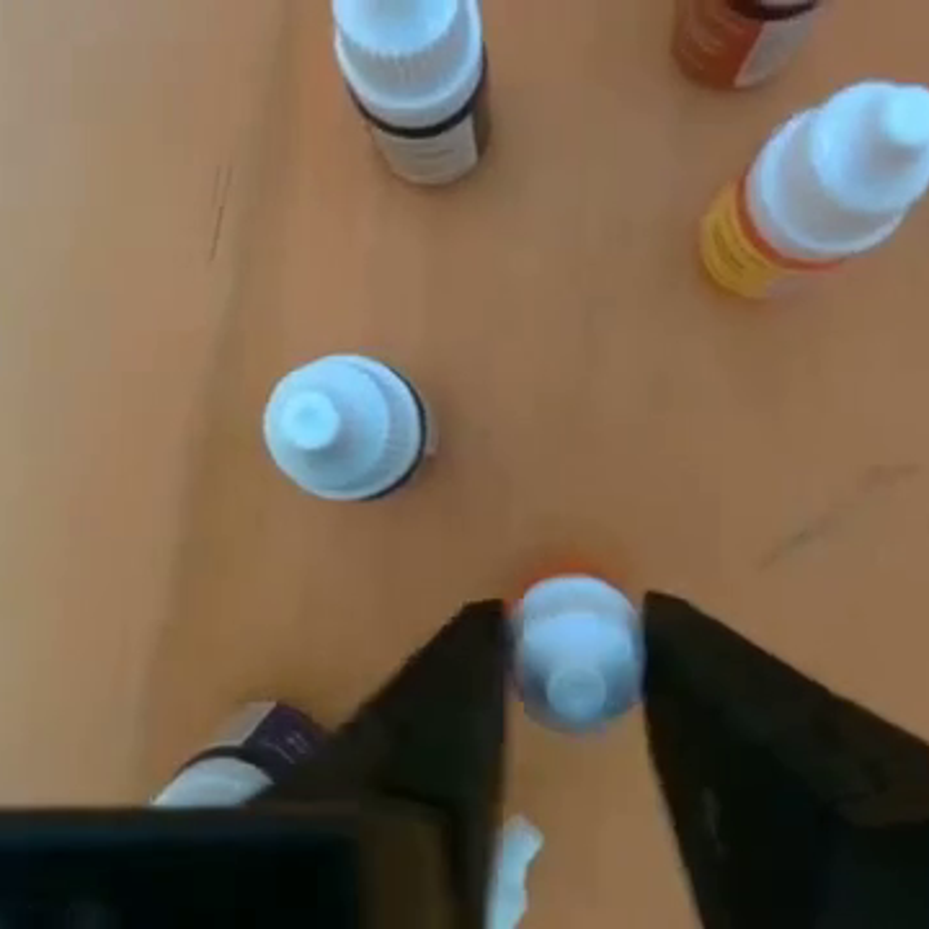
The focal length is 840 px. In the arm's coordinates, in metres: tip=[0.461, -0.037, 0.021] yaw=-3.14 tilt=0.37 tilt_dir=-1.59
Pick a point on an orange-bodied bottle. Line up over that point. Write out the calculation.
Orange-bodied bottle: at (576, 643)
Spot straight below the gripper: (566, 619)
Error right in the image ≈ -0.001 m
Error up in the image ≈ 0.000 m
Image right, in the arm's axes = (cos(yaw), sin(yaw)) = (cos(-3.14), sin(-3.14)) = (-1.000, -0.002)
Image up, in the arm's axes = (-sin(yaw), cos(yaw)) = (0.002, -1.000)
Move = error right · image right + error up · image up = -0.001 · (-1.000, -0.002) + 0.000 · (0.002, -1.000) = (0.001, 0.000) m
Goal = tip + move = (0.461, -0.037) + (0.001, 0.000) = (0.462, -0.037) m
Distance to move = √(0.001² + 0.000²) = 0.001 m
Already lined up (within 0.02 m)? 0.001 < 0.02, so yes
